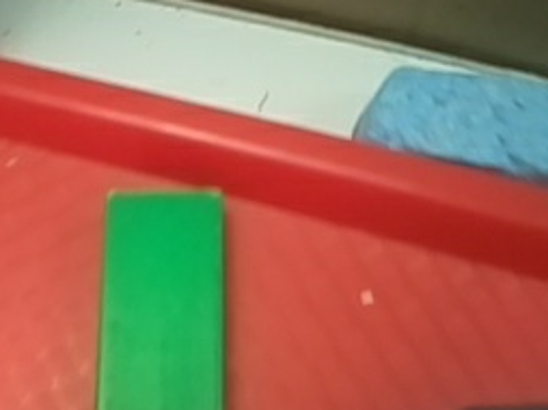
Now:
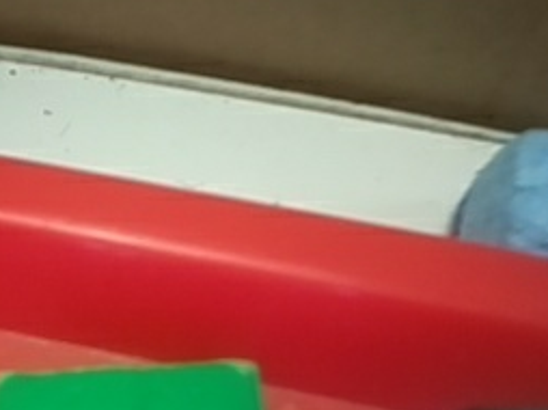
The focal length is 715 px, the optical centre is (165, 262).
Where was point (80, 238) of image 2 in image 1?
[147, 127]
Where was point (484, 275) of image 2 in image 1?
[338, 154]
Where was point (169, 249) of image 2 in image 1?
[188, 134]
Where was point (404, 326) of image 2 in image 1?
[297, 176]
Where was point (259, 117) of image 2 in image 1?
[262, 37]
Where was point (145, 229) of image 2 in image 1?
[178, 124]
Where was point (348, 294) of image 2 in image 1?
[270, 160]
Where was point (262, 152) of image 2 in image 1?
[260, 61]
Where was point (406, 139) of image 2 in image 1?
[352, 53]
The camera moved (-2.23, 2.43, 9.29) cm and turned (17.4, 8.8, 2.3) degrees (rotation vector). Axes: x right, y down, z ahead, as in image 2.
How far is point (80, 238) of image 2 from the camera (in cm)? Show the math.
Match in image 1: (147, 127)
Lens distortion: small
With the camera's turn undone = (147, 127) rotated by (-17.4, -8.8, -2.3) degrees = (35, 349)
Shift in y = 349 - 238 = 111 px
Pixels from centre = 349 - 262 = 87 px
Depth = (focal length × move down - pixels from centre × move ahead) / shift = (715 × 2.43 - 87 × 9.29) / 111 = (1737.45 - 808.23) / 111 = 929.22 / 111 = 8.4 cm
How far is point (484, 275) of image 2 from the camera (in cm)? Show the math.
Match in image 1: (338, 154)
Lens distortion: small
With the camera's turn undone = (338, 154) rotated by (-17.4, -8.8, -2.3) degrees = (224, 369)
Shift in x = 224 - 484 = -260 px
Pixels from centre = 224 - 165 = 59 px
Depth = (focal length × move right - pixels from centre × move ahead) / shift = (715 × (-2.23) - 59 × 9.29) / (-260) = (-1594.45 - 548.11) / (-260) = -2142.56 / (-260) = 8.2 cm
